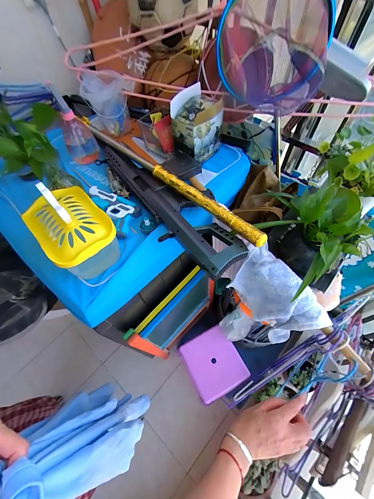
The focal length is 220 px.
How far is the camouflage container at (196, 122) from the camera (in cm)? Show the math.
Opposite edges: (199, 82), (199, 162)
True span ≈ 22.0 cm
Apparent span = 162 − 82 = 80 px
Distance from the camera = focal length × true span ÷ apparent span = 220 × 22.0 ÷ 80 = 60.5 cm
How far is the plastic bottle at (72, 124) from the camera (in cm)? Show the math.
Opposite edges: (52, 84), (82, 165)
True span ≈ 23.6 cm
Apparent span = √((82 − 52)² + (165 − 84)²) = 86 px
Distance from the camera = focal length × true span ÷ apparent span = 220 × 23.6 ÷ 86 = 60.4 cm
